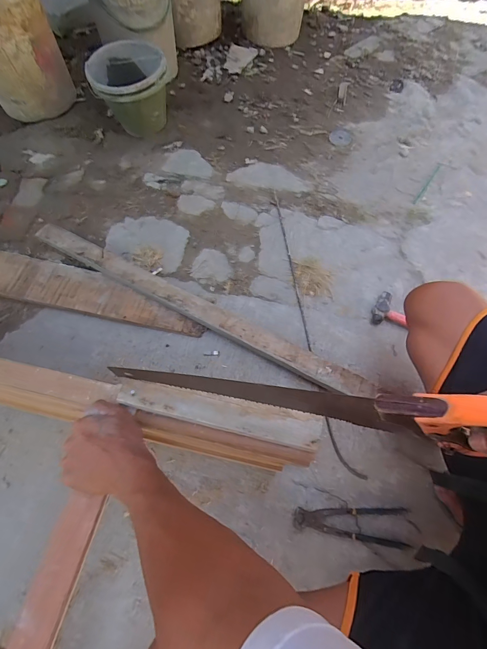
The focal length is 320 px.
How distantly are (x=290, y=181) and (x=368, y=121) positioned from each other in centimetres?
42.1

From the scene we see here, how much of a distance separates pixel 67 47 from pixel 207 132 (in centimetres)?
72.8

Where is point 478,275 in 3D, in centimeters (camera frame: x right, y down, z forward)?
(65.3, -13.7, 88.8)

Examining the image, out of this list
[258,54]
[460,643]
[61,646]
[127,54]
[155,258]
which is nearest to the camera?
[460,643]

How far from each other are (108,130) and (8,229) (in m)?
0.472

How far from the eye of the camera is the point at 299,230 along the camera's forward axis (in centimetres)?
92.6

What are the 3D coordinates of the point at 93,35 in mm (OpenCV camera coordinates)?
(-594, -1147, 1262)

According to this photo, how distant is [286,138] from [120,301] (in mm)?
811

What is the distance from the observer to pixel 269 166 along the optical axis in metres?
1.059

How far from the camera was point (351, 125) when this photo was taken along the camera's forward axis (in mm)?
1140

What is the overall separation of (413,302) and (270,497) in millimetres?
471

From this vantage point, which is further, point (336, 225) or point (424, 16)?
point (424, 16)

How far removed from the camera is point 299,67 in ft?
4.102

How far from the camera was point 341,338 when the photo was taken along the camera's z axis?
2.619 feet

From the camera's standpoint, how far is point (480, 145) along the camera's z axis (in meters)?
1.117

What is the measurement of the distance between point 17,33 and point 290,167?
2.794 feet

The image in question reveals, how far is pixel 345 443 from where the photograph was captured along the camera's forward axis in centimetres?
68.5

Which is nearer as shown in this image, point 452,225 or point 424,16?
point 452,225

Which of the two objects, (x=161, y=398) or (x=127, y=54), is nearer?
(x=161, y=398)

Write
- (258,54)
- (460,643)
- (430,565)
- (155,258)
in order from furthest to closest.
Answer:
(258,54) > (155,258) > (430,565) > (460,643)

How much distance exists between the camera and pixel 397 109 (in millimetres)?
1180

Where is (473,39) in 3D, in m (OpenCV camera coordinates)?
(0.992, -1.230, 1.373)

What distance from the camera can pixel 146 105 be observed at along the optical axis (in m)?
0.955
